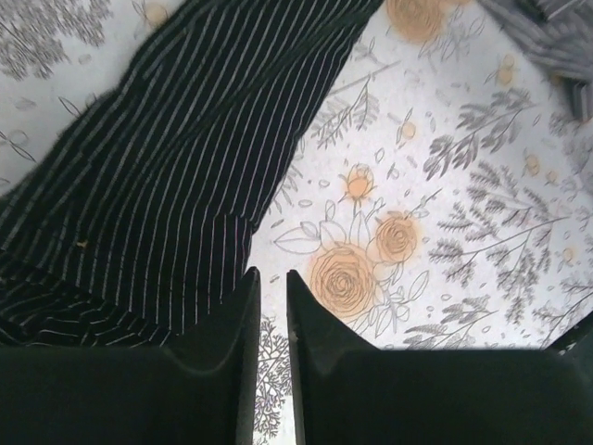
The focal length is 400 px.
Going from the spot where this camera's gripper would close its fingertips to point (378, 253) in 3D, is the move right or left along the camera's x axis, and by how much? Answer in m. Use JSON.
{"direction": "right", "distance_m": 0.054}

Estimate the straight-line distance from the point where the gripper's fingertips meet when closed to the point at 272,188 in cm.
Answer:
6.7

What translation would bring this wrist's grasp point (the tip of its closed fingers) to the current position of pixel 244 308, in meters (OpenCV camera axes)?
(-0.006, 0.002, -0.045)

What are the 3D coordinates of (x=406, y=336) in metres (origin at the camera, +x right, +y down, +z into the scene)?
(0.062, 0.065, 0.229)

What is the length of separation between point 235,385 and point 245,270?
11.6 centimetres

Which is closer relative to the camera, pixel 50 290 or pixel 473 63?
pixel 50 290

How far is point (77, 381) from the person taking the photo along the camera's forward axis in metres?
0.031

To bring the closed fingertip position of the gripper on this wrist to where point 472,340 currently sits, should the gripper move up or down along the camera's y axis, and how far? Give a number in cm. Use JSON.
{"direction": "down", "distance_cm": 5.2}

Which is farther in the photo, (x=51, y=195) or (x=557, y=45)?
(x=557, y=45)

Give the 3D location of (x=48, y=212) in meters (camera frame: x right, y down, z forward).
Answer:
(-0.095, -0.004, 0.148)

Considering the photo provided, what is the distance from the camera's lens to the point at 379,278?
0.225 meters

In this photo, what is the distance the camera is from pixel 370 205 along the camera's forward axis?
22.6 cm

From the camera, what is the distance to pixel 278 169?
0.205 m

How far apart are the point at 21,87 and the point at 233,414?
0.558 ft

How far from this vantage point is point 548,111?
28.2 centimetres

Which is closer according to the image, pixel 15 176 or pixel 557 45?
pixel 15 176

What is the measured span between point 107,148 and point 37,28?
0.065 meters

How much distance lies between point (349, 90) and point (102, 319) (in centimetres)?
17.1

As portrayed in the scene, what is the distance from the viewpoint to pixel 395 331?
226mm

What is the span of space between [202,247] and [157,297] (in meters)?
0.029

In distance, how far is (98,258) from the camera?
0.158 meters

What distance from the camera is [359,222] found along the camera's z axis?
0.730ft

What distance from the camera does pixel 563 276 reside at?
0.277m

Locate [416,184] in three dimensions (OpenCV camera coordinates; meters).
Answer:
(0.071, -0.023, 0.238)

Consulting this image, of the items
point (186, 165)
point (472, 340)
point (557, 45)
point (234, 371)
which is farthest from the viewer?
point (557, 45)

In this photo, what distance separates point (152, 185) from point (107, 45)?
0.070 m

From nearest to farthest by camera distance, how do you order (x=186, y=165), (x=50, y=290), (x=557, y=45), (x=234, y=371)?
1. (x=234, y=371)
2. (x=50, y=290)
3. (x=186, y=165)
4. (x=557, y=45)
